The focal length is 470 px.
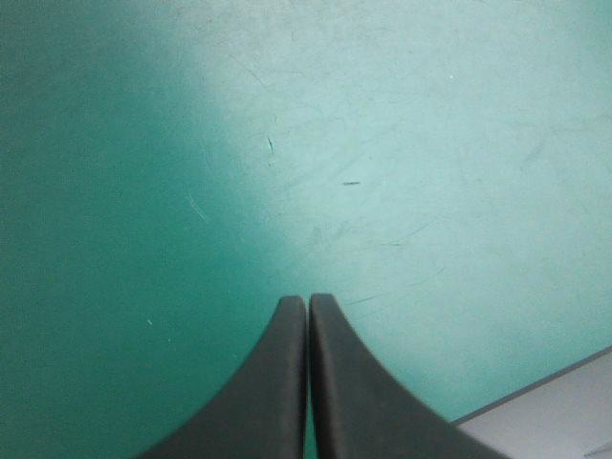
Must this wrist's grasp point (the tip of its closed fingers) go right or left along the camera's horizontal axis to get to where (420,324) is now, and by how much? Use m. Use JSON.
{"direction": "right", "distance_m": 0.057}

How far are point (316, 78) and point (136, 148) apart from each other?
111 mm

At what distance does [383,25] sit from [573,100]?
11.3cm

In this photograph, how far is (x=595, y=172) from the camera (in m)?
0.249

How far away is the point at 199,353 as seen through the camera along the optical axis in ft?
0.788

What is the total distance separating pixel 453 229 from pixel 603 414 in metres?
0.107

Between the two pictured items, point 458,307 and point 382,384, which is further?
point 458,307

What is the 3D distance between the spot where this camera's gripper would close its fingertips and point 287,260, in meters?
0.129

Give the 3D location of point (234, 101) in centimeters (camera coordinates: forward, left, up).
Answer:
(27.4, 3.9, 6.0)

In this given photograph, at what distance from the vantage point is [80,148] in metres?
0.273

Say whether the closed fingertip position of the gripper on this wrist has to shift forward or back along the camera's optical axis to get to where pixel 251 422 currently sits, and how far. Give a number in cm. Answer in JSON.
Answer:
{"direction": "back", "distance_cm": 5.4}

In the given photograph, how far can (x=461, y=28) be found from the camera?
0.276 metres

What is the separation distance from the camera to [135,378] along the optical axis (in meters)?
0.239

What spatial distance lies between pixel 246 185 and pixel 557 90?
0.179m

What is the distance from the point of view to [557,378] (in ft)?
0.742

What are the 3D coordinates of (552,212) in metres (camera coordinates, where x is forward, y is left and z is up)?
(0.246, -0.129, -0.004)

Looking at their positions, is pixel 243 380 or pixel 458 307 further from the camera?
pixel 458 307

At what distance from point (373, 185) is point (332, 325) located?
0.542 ft

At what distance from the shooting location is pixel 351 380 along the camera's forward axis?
0.258 feet

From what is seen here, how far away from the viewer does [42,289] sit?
25.4 cm

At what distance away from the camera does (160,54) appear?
0.935ft

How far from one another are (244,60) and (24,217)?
0.499ft

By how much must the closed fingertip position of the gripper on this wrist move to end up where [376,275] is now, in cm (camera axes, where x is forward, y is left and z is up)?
(12.4, -3.7, -0.5)

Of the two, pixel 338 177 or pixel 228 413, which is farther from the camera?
pixel 338 177

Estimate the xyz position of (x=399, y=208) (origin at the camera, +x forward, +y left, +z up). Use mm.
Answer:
(252, -52, -2)
